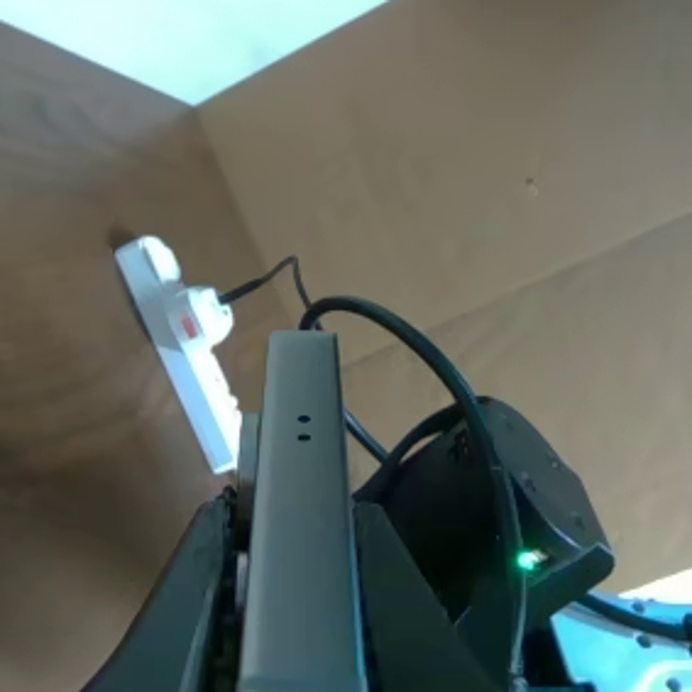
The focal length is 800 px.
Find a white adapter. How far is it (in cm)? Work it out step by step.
Pixel: (189, 321)
Endpoints: (162, 364), (227, 334)
Span in the image = sqrt((227 - 162)^2 + (364 - 334)^2) = 72 px
Physical span: about 5.8 cm
Depth = focal length * physical span / span in the image = 800 * 5.8 / 72 = 64.4 cm
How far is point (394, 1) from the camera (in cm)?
102.9
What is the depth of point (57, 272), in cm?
56.5
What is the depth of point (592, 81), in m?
0.97
